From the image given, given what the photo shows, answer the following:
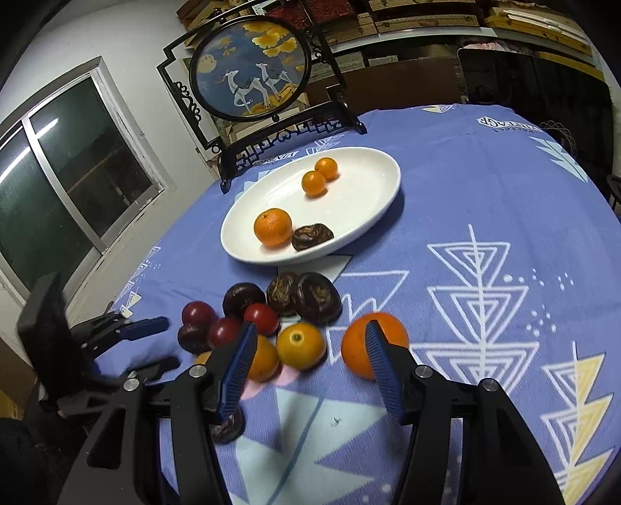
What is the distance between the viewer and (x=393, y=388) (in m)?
0.075

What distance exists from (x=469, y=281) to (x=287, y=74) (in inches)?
23.11

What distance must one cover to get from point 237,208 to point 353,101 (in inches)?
43.18

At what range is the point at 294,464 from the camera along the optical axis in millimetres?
117

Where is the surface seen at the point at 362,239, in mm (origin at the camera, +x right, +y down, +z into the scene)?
(54, -27, 251)

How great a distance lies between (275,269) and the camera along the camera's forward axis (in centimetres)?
27.1

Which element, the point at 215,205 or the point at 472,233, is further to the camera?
the point at 215,205

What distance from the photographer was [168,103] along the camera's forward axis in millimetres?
1062

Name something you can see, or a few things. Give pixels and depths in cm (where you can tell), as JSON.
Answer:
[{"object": "black stand", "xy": [248, 74], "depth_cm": 43.3}, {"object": "orange", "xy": [354, 348], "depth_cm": 13.9}, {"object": "white oval plate", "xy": [369, 210]}, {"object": "window", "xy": [70, 163]}, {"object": "blue patterned cloth", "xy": [485, 187], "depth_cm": 22.9}]

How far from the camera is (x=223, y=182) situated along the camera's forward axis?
0.550 m

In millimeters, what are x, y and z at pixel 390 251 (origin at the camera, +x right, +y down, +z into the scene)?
(77, -13, 226)

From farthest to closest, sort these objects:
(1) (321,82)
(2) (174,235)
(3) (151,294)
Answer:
(1) (321,82), (2) (174,235), (3) (151,294)

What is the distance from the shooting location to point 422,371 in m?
0.074

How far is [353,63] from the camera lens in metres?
0.914

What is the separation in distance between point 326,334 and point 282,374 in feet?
0.159

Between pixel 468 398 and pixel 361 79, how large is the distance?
4.419 feet

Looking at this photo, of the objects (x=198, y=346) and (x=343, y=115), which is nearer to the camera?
(x=198, y=346)

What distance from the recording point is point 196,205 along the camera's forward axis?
0.583 m
